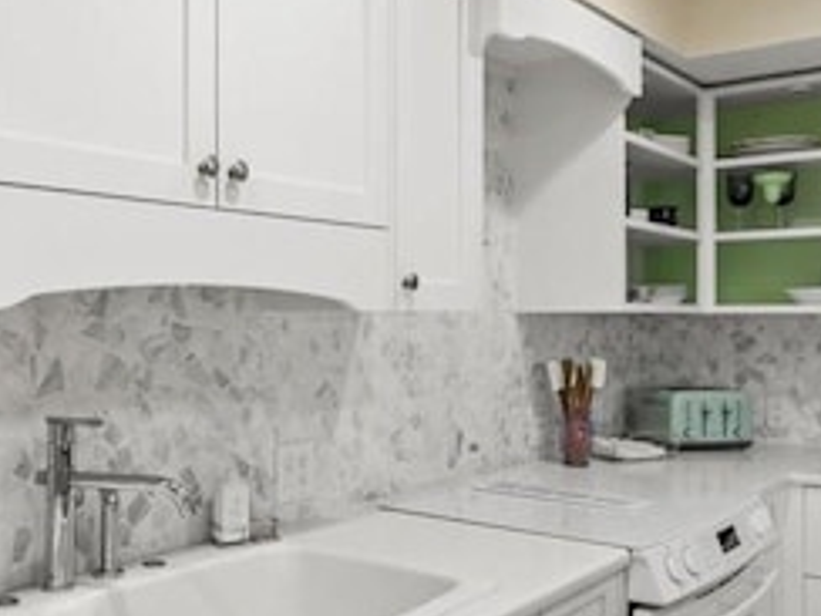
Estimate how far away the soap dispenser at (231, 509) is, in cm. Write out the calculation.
Endpoints: (232, 474), (230, 545)
Actual size ≈ 14.0 cm
Size in pixels = √((232 - 230)² + (545 - 474)²) = 71 px
Focal length ≈ 990 px
Depth = focal length × actual size / size in pixels = 990 × 14.0 / 71 = 195.2 cm
